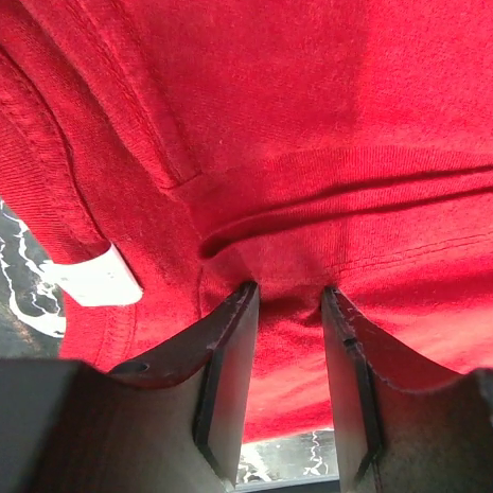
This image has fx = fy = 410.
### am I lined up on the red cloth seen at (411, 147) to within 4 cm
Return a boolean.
False

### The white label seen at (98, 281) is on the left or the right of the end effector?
Left

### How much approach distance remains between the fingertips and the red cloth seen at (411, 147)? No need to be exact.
1 cm

